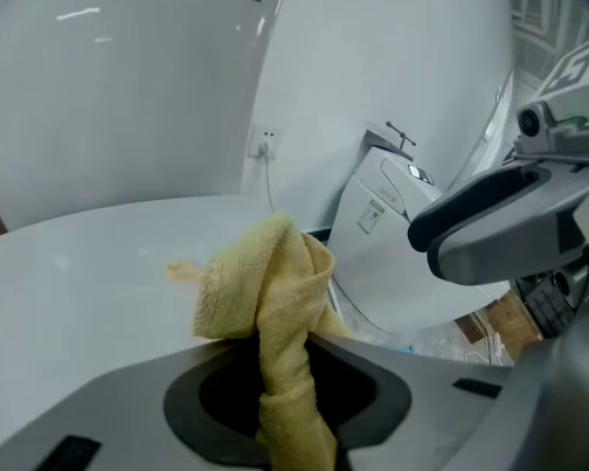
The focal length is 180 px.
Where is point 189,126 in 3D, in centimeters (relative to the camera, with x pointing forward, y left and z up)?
(15.8, 11.1, 12.0)

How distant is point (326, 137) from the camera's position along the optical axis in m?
0.52

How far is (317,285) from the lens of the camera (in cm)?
10.5

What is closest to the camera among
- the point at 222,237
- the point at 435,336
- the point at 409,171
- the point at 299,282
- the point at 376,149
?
the point at 299,282

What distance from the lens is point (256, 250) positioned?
89 mm

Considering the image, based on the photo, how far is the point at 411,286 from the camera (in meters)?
0.49

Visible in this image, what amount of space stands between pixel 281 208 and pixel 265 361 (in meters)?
0.57

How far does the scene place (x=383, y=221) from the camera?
0.51 meters

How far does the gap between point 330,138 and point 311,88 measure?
173 millimetres

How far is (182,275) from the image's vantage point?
12.4cm

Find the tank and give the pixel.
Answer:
(109, 76)

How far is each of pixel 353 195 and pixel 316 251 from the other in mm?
567

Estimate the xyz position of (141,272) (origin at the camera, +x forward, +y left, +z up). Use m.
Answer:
(0.106, 0.116, -0.027)

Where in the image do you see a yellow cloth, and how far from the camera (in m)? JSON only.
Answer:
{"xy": [269, 298], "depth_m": 0.093}

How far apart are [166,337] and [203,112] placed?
211 mm

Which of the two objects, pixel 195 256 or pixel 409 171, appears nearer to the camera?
pixel 195 256

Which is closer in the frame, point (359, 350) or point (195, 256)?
point (359, 350)

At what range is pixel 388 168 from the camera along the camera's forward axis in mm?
500

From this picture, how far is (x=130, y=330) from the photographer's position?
0.08 meters
